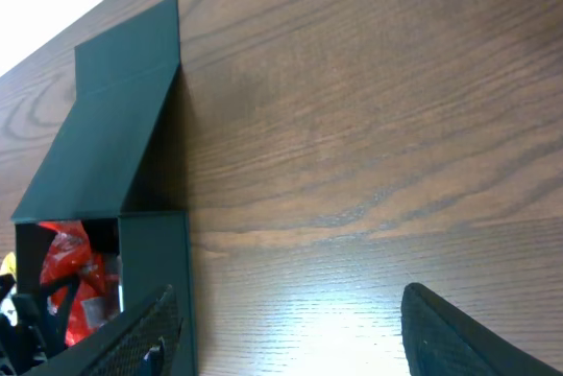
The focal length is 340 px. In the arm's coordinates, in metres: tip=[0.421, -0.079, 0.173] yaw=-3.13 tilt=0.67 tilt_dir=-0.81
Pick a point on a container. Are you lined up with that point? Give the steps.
Container: pixel (112, 157)
Going straight down, the gripper lands at: (402, 242)
Gap right in the picture ≈ -0.275 m
Gap up in the picture ≈ 0.075 m
Picture right, in the arm's axes = (cos(yaw), sin(yaw)) = (cos(-3.13), sin(-3.13)) = (-1.000, -0.012)
Picture up, in the arm's axes = (-sin(yaw), cos(yaw)) = (0.012, -1.000)
Move = gap right × picture right + gap up × picture up = -0.275 × (-1.000, -0.012) + 0.075 × (0.012, -1.000) = (0.276, -0.072) m
Goal = tip + move = (0.421, -0.079) + (0.276, -0.072) = (0.697, -0.151) m
Length of the move = √(0.276² + (-0.072)²) = 0.285 m
Lined up (within 0.02 m)? 0.285 ≥ 0.02, so no
